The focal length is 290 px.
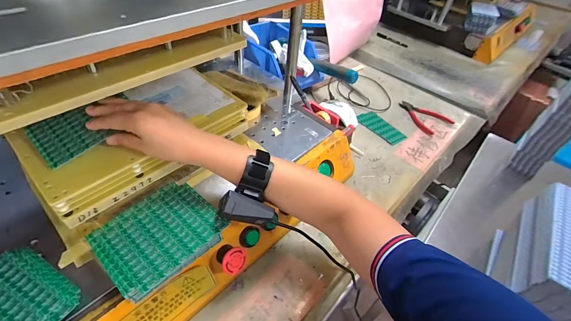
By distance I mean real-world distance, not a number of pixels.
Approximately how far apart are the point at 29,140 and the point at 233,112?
0.27m

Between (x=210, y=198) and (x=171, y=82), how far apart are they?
214 millimetres

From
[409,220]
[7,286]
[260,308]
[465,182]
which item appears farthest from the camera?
[465,182]

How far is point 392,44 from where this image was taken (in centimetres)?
110.4

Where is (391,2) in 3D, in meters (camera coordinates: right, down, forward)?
(0.429, -0.643, 1.188)

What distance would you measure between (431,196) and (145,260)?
26.71 inches

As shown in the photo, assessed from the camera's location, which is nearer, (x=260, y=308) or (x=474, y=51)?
(x=260, y=308)

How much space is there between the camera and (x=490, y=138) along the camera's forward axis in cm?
96.8

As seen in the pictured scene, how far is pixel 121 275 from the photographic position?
1.074ft

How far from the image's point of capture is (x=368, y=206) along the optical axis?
379 mm

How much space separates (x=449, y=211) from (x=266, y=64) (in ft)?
1.90

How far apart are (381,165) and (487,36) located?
73.8cm

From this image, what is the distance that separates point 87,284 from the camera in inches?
14.14

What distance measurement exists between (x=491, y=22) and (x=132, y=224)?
124.2 centimetres

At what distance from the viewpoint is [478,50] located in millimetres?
1062

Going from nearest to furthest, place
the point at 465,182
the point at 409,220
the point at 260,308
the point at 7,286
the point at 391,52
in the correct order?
the point at 7,286, the point at 260,308, the point at 409,220, the point at 465,182, the point at 391,52

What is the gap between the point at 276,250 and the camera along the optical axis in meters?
0.49

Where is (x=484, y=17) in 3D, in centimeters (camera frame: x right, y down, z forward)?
(67.2, -48.3, 98.7)

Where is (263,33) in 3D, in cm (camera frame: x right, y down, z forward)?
(-6.9, -39.1, 89.9)

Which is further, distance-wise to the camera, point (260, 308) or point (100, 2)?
point (260, 308)

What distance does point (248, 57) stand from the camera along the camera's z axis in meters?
0.82

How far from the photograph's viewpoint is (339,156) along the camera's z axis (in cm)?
58.5

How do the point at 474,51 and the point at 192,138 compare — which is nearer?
the point at 192,138
